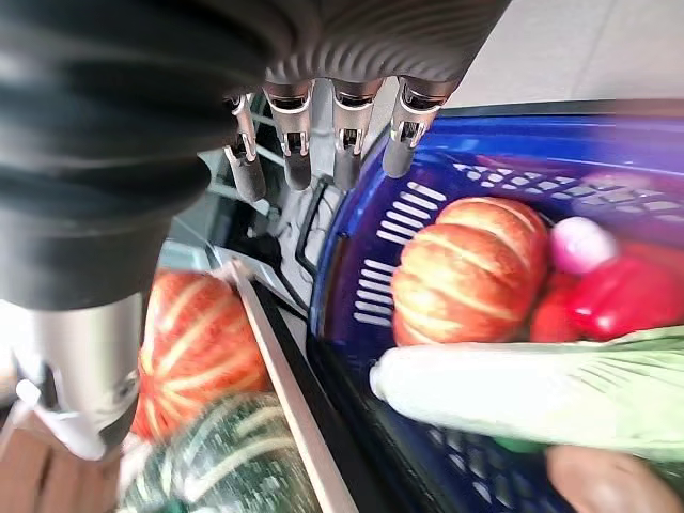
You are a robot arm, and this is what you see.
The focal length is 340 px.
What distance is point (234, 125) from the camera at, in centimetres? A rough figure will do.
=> Around 6 centimetres
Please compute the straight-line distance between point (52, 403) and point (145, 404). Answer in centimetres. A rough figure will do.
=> Around 39 centimetres
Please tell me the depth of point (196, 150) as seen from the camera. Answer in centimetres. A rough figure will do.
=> Around 6 centimetres
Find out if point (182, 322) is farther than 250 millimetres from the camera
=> Yes
